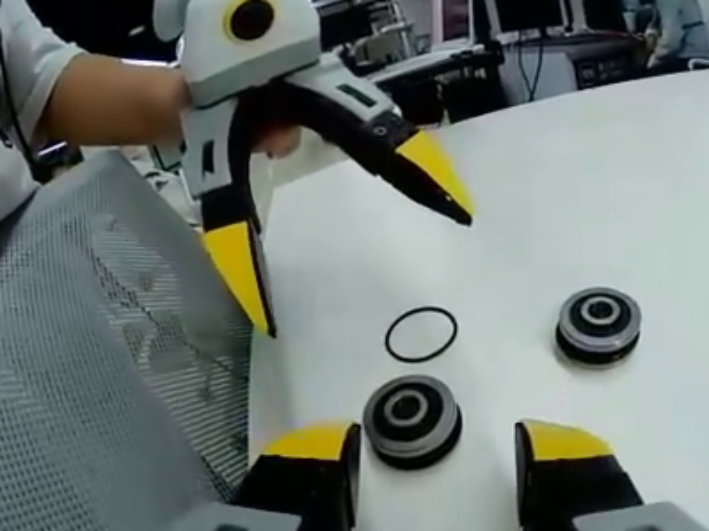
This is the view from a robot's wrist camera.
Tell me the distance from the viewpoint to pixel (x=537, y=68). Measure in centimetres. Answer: About 159.7 centimetres
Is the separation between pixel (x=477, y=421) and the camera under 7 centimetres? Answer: No
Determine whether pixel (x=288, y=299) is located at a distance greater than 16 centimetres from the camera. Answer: Yes
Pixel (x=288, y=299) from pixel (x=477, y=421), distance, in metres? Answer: About 0.185 metres
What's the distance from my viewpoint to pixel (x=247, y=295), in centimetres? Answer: About 14.4 centimetres
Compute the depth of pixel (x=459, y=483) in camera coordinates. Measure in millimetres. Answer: About 131 millimetres
